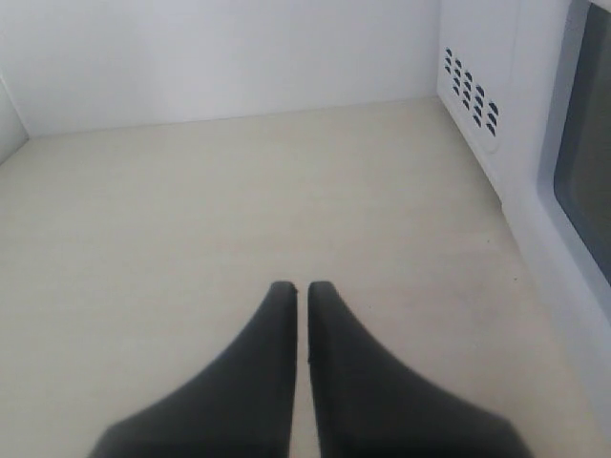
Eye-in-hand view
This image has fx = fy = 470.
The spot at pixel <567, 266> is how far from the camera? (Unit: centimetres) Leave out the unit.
31.1
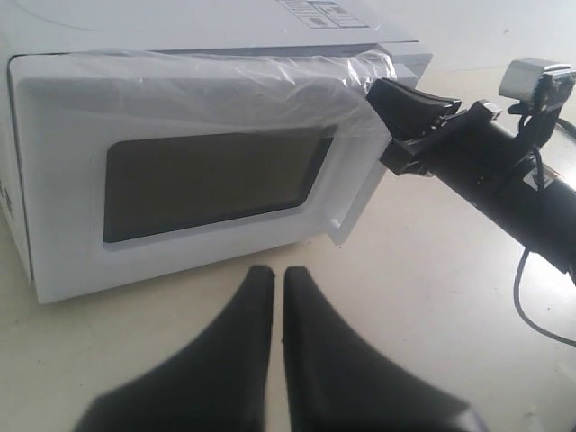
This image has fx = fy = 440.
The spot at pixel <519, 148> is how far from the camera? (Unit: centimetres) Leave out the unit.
37.1
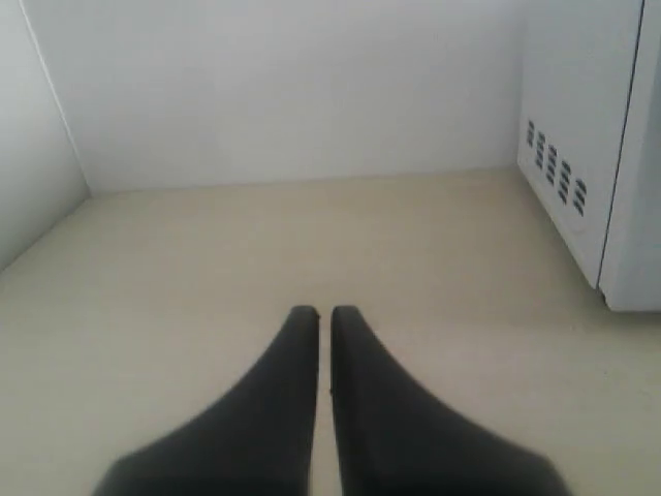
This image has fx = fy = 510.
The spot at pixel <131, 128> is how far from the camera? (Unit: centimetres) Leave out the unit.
67.2
